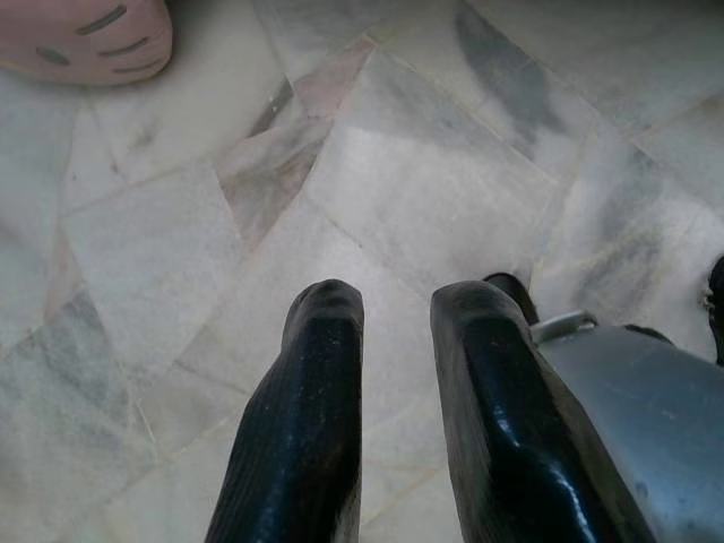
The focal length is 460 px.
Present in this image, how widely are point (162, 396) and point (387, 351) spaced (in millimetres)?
366

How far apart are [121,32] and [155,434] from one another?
0.580 m

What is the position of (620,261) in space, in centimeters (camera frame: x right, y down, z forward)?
(32.7, -0.6, 58.4)

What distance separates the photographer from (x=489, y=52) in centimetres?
61.4

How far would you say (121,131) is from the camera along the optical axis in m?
0.726

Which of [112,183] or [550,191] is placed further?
[112,183]

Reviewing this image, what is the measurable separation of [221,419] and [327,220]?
0.342m

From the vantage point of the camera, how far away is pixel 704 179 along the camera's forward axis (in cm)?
56.6

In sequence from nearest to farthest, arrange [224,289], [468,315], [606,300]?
[468,315] → [606,300] → [224,289]

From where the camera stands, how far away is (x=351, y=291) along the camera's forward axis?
3.60 inches

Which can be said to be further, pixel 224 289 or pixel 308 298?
pixel 224 289

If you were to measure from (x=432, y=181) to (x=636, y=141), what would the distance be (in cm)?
26.2

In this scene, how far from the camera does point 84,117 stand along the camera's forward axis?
0.743 metres

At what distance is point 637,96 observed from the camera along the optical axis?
1.899 ft

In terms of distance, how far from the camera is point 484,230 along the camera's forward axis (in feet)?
2.015

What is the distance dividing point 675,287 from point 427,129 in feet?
1.249

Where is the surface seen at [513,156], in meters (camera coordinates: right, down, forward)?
(0.195, -0.147, 0.608)

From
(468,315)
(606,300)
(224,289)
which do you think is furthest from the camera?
(224,289)

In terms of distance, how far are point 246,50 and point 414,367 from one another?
529 mm

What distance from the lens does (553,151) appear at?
59.8 cm

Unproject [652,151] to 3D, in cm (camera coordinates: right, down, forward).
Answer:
(36.3, -14.7, 57.6)

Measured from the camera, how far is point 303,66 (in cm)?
66.5

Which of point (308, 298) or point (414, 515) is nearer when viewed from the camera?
point (308, 298)
